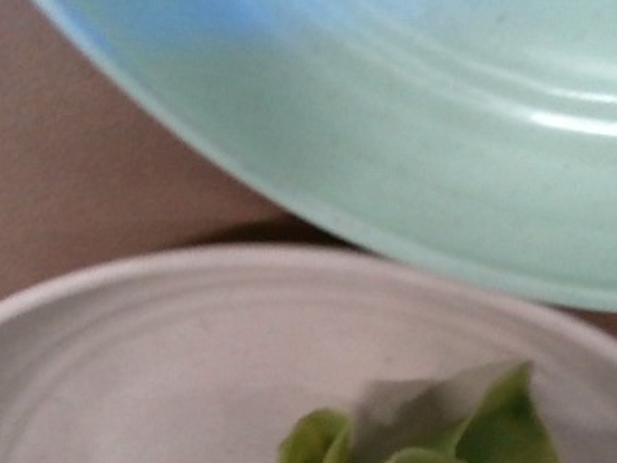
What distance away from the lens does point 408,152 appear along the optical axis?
0.322 ft

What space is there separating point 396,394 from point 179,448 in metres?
0.046

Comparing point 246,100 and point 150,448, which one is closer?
point 246,100

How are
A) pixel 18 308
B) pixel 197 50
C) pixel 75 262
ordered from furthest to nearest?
1. pixel 75 262
2. pixel 18 308
3. pixel 197 50

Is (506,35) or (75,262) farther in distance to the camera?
(75,262)

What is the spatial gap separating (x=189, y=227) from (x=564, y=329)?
0.065m

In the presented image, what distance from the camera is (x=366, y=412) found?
13.7cm

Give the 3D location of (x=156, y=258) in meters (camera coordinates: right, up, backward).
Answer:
(-0.021, -0.004, -0.109)

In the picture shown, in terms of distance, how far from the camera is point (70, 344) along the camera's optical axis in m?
0.134

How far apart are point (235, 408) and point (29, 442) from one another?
0.044 metres

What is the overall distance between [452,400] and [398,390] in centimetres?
1.0

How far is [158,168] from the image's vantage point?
0.127m

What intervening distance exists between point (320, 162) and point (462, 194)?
19 millimetres

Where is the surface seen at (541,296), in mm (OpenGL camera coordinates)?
(30, -8, -94)

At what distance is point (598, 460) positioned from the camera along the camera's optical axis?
0.425ft

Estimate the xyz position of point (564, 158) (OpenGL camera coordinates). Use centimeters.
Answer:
(3.5, 1.0, -10.1)

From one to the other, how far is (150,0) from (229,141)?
18 mm

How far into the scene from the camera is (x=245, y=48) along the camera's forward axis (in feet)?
0.314

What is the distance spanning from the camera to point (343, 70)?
98 mm

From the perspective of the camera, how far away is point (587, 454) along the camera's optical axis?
0.427 feet

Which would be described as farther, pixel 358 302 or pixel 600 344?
pixel 358 302

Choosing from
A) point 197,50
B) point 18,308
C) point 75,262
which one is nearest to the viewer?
point 197,50

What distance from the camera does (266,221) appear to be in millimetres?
127
